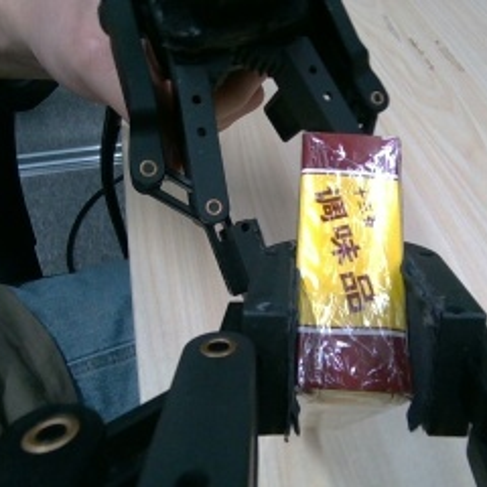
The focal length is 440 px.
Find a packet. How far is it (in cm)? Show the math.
Position in the image: (352, 329)
Edge pixels: (299, 269), (398, 269)
Span in pixels = 398 − 299 = 99 px
Actual span ≈ 2.1 cm
Depth = focal length × actual span ÷ span in pixels = 440 × 2.1 ÷ 99 = 9.3 cm
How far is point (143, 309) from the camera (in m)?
0.237
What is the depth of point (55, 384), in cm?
29.5
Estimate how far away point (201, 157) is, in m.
0.139
